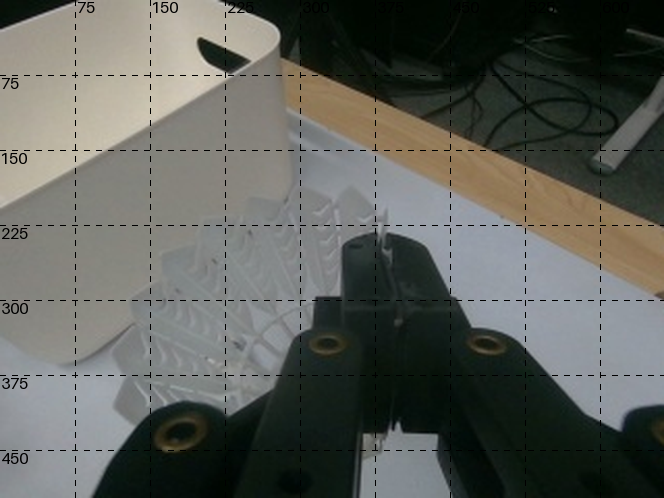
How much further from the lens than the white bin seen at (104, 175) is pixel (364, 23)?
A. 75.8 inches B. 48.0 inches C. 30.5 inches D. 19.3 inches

B

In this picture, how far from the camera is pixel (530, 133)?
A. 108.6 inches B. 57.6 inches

B

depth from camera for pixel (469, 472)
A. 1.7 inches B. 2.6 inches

B

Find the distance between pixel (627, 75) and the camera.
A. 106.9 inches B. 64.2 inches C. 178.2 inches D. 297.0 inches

B

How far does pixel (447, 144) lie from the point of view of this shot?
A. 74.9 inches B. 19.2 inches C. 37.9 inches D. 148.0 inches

B

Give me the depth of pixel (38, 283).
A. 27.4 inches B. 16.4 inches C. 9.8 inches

C

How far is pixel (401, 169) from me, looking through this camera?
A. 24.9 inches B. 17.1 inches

B

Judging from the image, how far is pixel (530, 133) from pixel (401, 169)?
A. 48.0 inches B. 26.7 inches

A

